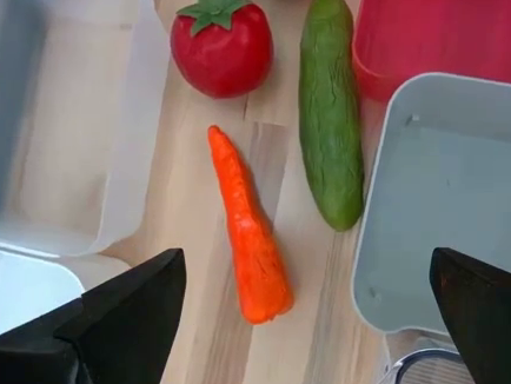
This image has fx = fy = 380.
### If the photo is trimmed a little at a time from the bottom, which of the red tomato at 224,57 or the carrot at 265,293 gets cut off first?
the carrot

### Of the red tomato at 224,57 or the green cucumber at 329,99, which would a right-moving sweep hit last?
the green cucumber

